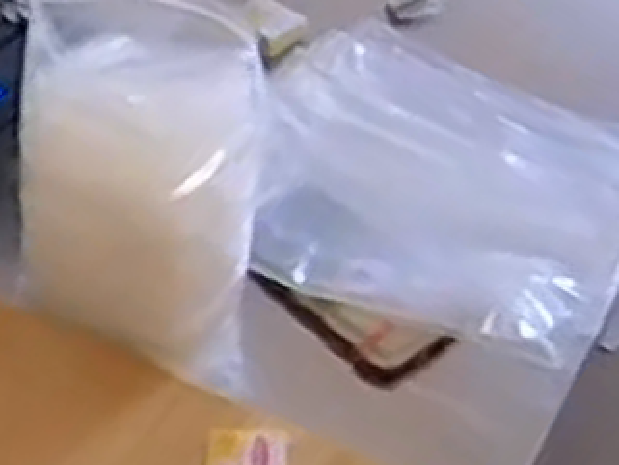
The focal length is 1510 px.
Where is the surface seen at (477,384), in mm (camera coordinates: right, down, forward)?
(108, 98, 968)

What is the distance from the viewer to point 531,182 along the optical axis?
106.5cm

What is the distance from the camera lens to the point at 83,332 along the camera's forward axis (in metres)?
0.910

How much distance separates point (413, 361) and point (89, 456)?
0.213 metres

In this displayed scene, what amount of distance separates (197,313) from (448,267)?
0.188m

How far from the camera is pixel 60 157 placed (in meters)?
0.844

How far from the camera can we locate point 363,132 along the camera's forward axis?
3.592 ft

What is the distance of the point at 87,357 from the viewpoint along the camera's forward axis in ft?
2.959

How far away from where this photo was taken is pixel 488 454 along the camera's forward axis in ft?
3.118

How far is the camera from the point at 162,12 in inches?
33.59

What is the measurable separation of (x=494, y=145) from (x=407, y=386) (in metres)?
0.206

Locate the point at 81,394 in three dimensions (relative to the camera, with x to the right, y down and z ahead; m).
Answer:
(-0.130, 0.092, 0.889)

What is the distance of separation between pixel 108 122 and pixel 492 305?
0.954 feet

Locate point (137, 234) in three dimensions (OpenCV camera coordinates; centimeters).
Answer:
(-9.7, 0.1, 87.2)

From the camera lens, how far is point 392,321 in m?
0.957

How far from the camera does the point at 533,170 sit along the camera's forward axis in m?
1.074

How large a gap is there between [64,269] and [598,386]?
2.598 feet

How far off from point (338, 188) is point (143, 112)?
29.9cm
